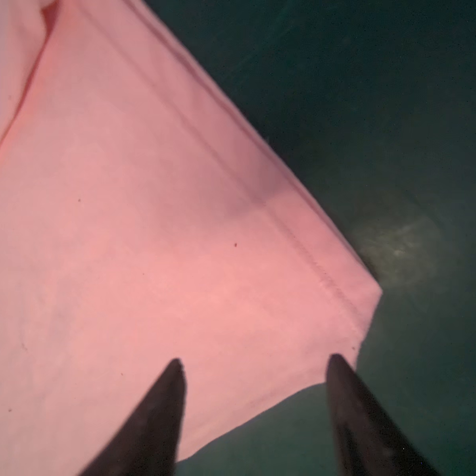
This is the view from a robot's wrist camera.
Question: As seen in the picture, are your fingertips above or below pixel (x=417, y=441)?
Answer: above

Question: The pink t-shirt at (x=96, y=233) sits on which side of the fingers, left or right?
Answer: left

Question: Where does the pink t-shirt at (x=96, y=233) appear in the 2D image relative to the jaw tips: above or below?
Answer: above

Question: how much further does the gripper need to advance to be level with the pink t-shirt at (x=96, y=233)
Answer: 7.9 cm

